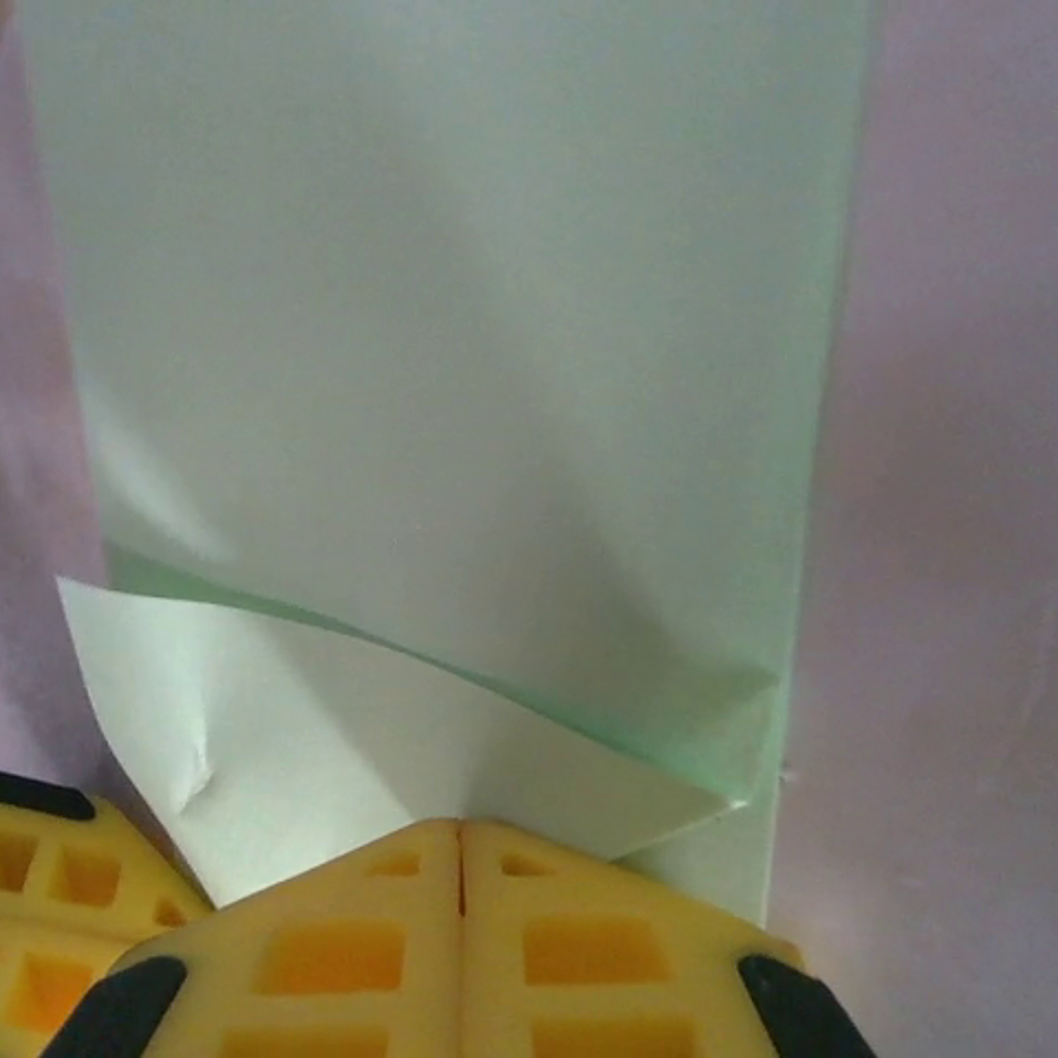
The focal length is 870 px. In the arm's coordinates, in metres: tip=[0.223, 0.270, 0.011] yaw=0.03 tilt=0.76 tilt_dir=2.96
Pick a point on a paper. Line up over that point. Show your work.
Paper: at (455, 287)
Going straight down, the gripper lands at: (469, 857)
Error right in the image: about -0.001 m
Error up in the image: about 0.059 m
Image right, in the arm's axes = (cos(yaw), sin(yaw)) = (cos(0.03), sin(0.03)) = (1.000, 0.030)
Image up, in the arm's axes = (-sin(yaw), cos(yaw)) = (-0.030, 1.000)
Move = error right * image right + error up * image up = -0.001 * (1.000, 0.030) + 0.059 * (-0.030, 1.000) = (-0.003, 0.059) m
Goal = tip + move = (0.223, 0.270) + (-0.003, 0.059) = (0.220, 0.329) m
Length of the move = sqrt((-0.003)^2 + 0.059^2) = 0.059 m
Lined up to begin with (within 0.02 m)? 0.059 >= 0.02, so no
